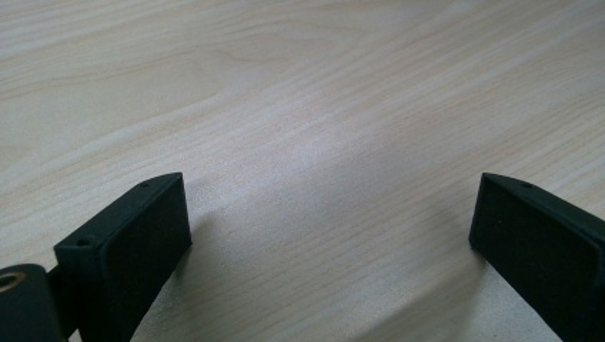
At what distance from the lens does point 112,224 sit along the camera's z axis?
0.06 meters

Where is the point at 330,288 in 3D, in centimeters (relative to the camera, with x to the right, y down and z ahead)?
(1.0, 4.1, 10.7)

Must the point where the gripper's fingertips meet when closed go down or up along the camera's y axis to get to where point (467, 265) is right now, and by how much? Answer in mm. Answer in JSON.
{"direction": "down", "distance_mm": 27}

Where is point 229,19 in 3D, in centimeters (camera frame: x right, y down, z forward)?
(-4.1, -8.5, 17.2)

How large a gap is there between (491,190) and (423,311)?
0.05m

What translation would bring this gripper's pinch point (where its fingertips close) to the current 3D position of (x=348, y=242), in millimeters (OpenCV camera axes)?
(8, 19, 1)

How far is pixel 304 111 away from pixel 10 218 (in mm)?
122

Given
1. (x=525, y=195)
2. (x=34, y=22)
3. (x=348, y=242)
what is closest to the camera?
(x=525, y=195)

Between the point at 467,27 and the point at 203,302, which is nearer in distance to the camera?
the point at 203,302

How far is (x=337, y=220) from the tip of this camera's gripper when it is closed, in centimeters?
1.3

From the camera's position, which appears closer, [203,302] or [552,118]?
[203,302]

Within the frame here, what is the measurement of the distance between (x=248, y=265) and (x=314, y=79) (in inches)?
3.67

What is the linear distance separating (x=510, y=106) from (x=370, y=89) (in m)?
0.07

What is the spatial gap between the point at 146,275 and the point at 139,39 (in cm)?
14.0

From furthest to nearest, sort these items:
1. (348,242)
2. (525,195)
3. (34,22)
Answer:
(34,22), (348,242), (525,195)

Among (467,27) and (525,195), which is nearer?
(525,195)

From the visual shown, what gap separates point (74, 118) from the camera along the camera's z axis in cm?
13.8

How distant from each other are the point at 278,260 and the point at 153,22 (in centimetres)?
14.8

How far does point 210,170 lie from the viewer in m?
0.13

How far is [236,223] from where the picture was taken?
11.7 centimetres

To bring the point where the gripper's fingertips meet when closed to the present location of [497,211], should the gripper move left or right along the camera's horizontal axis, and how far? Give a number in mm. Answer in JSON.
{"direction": "right", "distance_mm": 45}

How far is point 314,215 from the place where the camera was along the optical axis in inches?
4.71

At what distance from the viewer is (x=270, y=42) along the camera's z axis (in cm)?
16.4

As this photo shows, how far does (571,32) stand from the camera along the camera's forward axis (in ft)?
0.57

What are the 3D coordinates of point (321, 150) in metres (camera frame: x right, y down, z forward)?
(0.008, -0.009, 0.133)

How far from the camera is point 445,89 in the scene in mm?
152

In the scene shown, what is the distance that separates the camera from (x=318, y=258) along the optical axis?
0.11 metres
